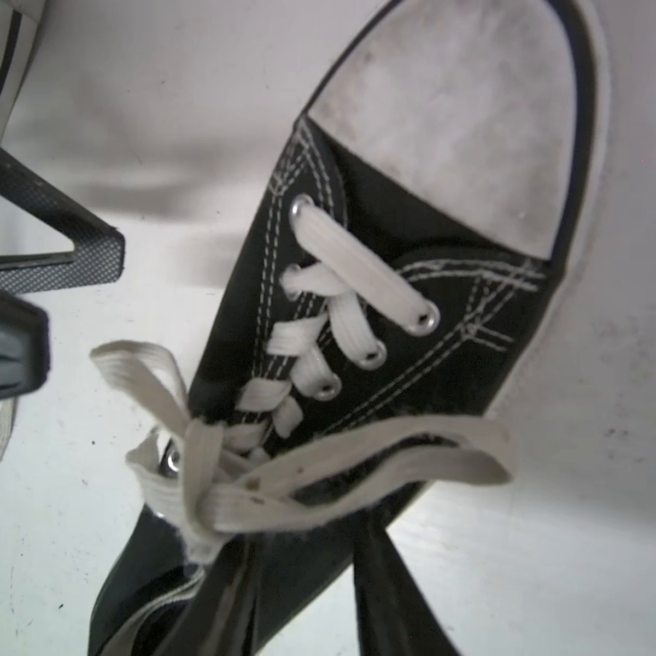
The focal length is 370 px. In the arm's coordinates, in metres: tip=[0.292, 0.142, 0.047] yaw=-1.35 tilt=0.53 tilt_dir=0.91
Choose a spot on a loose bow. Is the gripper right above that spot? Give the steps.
Loose bow: at (203, 487)
Where the gripper would land: (342, 465)
Error right in the image ≈ -0.015 m
Error up in the image ≈ 0.019 m (measured in the arm's xy plane; from this camera angle, the point appears below the landing spot)
Image right, in the arm's axes = (cos(yaw), sin(yaw)) = (cos(-1.35), sin(-1.35)) = (0.219, -0.976)
Image up, in the arm's axes = (-sin(yaw), cos(yaw)) = (0.976, 0.219)
Move = error right × image right + error up × image up = -0.015 × (0.219, -0.976) + 0.019 × (0.976, 0.219) = (0.015, 0.019) m
Target = tip + move = (0.292, 0.142) + (0.015, 0.019) = (0.307, 0.161) m
Length of the move = √(0.015² + 0.019²) = 0.024 m
Lined up (within 0.02 m)? 0.024 ≥ 0.02, so no
